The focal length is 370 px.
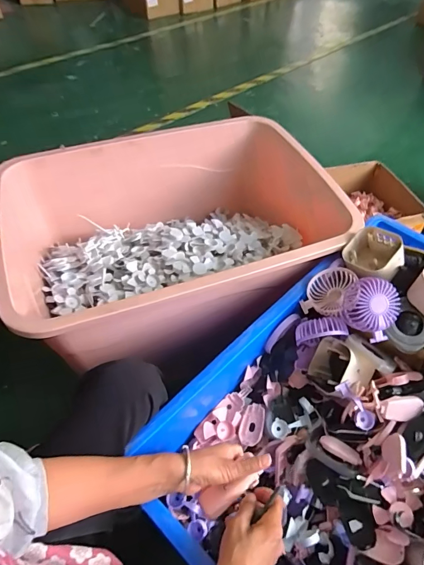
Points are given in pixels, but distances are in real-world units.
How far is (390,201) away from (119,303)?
885mm

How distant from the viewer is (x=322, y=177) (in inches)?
32.67

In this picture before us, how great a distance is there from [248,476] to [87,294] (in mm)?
516

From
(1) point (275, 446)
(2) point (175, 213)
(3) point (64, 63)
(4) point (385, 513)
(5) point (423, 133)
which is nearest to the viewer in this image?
(4) point (385, 513)

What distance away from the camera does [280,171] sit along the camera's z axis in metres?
0.91

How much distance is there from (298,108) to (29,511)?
1.99 meters

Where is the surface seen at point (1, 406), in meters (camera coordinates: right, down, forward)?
(-0.517, 0.308, 0.951)

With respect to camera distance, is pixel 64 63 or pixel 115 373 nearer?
pixel 115 373

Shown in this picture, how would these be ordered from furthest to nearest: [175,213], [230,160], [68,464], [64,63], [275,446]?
[64,63], [175,213], [230,160], [275,446], [68,464]

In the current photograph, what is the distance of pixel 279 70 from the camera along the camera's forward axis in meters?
2.14

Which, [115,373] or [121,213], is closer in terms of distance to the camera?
[115,373]

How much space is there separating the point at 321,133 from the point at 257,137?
1051mm

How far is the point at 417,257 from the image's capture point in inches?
27.24

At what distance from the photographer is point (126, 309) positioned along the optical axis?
0.60 meters

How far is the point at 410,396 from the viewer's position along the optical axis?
530 mm

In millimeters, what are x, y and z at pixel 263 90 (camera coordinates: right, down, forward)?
(282, -1026, 2055)

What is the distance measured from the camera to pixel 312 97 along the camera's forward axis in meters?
1.95

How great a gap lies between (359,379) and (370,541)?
0.22m

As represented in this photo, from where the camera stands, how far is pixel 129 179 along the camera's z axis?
39.19 inches

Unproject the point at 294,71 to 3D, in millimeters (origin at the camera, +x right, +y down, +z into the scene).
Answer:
(469, -1177, 2135)

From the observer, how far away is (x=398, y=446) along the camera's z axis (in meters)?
0.51

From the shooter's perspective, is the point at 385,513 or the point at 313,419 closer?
the point at 385,513

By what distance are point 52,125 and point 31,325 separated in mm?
1566
